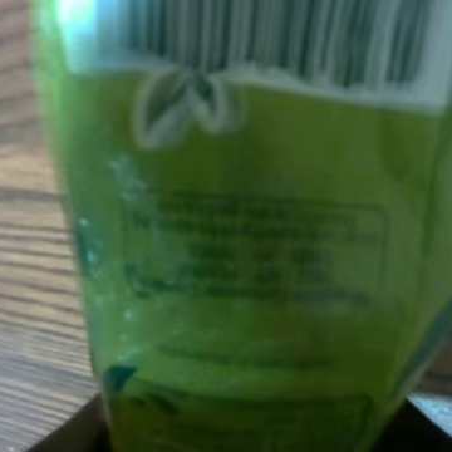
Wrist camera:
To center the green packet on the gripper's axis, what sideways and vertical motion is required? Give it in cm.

0.8 cm right, 5.7 cm up

